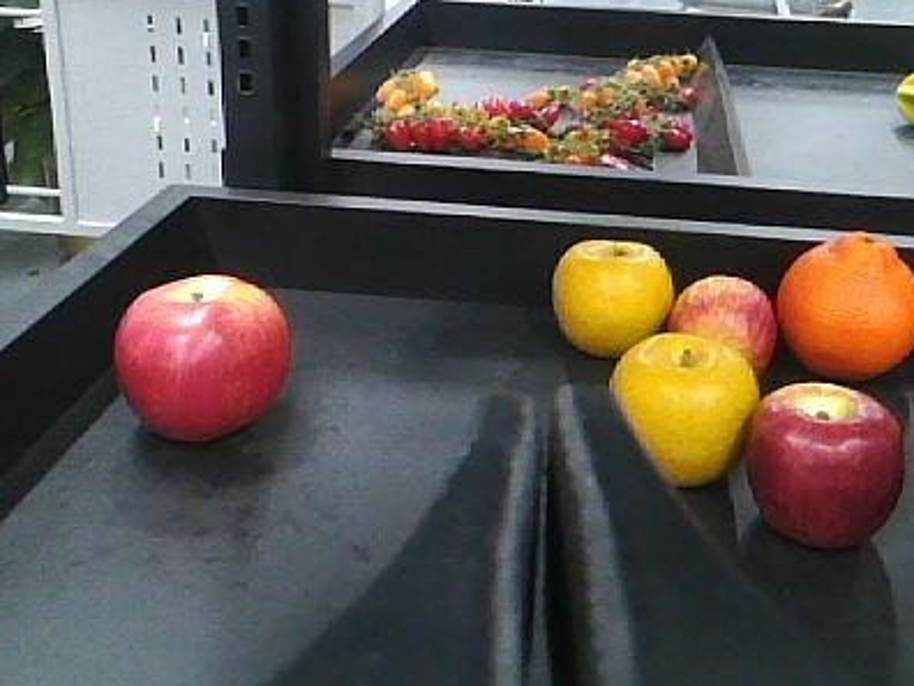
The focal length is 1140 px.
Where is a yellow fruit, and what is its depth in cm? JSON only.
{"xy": [688, 393], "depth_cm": 60.9}
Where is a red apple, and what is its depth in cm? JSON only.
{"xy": [199, 340], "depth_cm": 61.5}
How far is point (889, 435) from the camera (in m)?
0.57
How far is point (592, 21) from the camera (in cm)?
159.8
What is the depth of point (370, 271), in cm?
84.9
